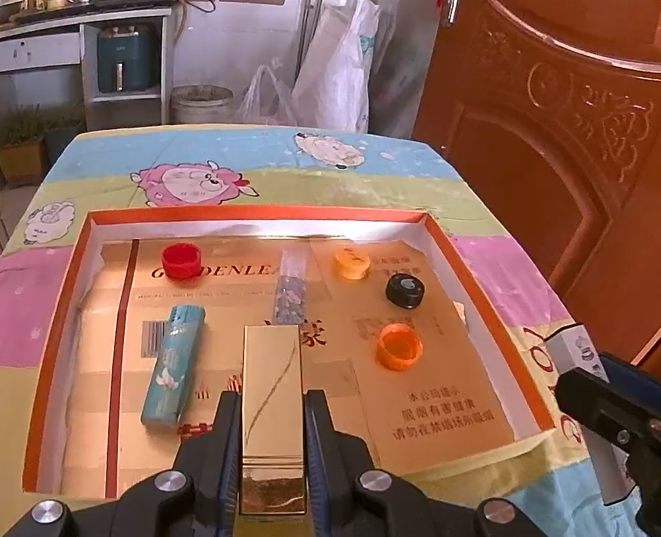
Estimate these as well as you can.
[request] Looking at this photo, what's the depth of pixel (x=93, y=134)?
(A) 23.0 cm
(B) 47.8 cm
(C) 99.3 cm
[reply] (B) 47.8 cm
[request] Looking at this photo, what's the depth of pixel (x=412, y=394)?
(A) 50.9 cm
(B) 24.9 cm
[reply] (B) 24.9 cm
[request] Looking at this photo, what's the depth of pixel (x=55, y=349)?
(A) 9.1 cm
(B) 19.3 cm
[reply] (B) 19.3 cm
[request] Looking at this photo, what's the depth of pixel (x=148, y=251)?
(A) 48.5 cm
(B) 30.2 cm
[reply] (B) 30.2 cm
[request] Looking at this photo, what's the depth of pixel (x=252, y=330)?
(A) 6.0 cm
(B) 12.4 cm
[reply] (B) 12.4 cm
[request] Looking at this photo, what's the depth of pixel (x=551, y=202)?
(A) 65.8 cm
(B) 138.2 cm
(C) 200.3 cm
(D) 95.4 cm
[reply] (A) 65.8 cm
